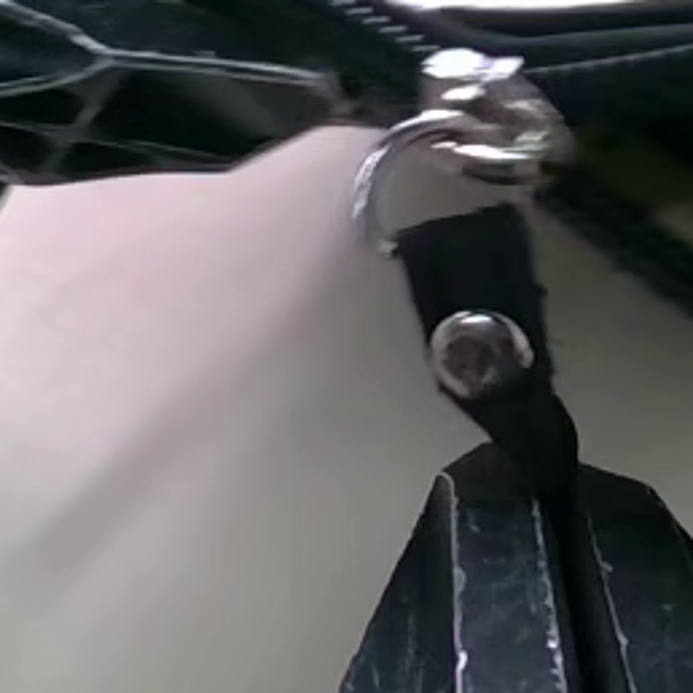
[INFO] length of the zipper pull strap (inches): 0.8
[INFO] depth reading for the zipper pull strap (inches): 3.2
